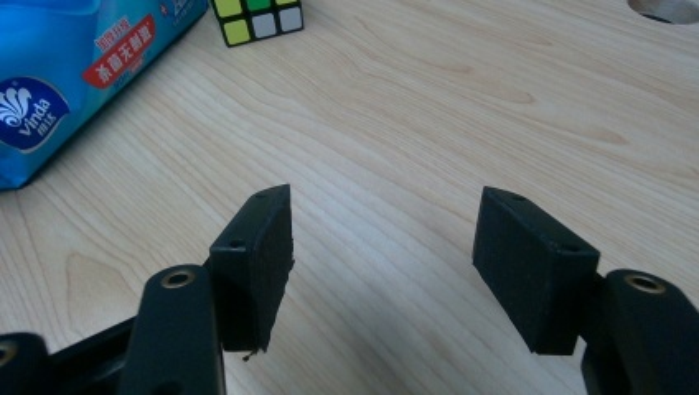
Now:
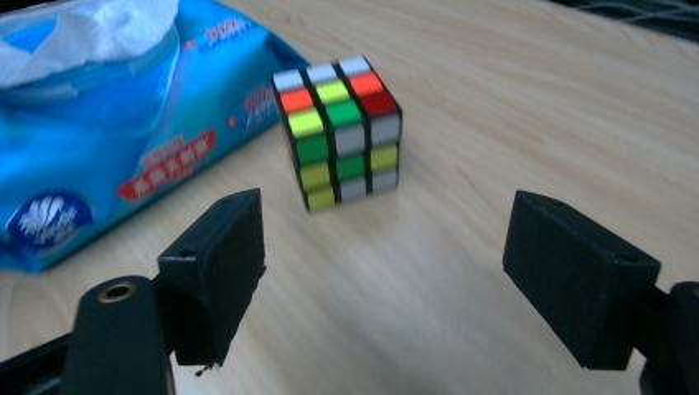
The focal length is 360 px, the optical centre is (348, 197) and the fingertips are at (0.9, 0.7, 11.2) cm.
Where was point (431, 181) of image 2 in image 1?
[331, 24]
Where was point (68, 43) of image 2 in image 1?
out of view
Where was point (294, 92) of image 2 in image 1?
out of view
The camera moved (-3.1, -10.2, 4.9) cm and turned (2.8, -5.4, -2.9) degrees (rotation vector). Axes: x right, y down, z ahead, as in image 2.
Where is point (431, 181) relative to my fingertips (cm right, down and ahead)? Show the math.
Match in image 1: (331, 24)
Lens distortion: small
Without the rotation = (331, 24) rotated by (-2.8, 5.4, 2.9) degrees = (373, 45)
Disparity in y = 45 - 181 = -136 px
Pixels from centre = 45 - 197 = -152 px
Depth = (focal length · move down - pixels from centre · move ahead) / disparity = (360 · (-10.2) - (-152) · 4.9) / (-136) = (-3672 - (-744.8)) / (-136) = -2927.2 / (-136) = 21.5 cm
Right of the camera = (x - centre x) · depth / focal length = (431 - 348) · 21.5 / 360 = 5.0 cm
Down from the camera = (y - centre y) · depth / focal length = (181 - 197) · 21.5 / 360 = -1.0 cm
From the fingertips = (right, down, depth) - fingertips = (5.0, -1.0, 21.5) - (0.9, 0.7, 11.2) = (4.1, -1.7, 10.3) cm
Is that point where the fingertips would close? no
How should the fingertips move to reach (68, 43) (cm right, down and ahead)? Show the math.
Match in image 1: out of view, so can't triangulate
Estimated depth ≈ 19.0 cm
Right of the camera ≈ -15.0 cm
Down from the camera ≈ -8.2 cm
From the fingertips = (right, down, depth) - fingertips = (-15.0, -8.2, 19.0) - (0.9, 0.7, 11.2) = (-15.9, -8.9, 7.8) cm
Is that point where the fingertips would close? no
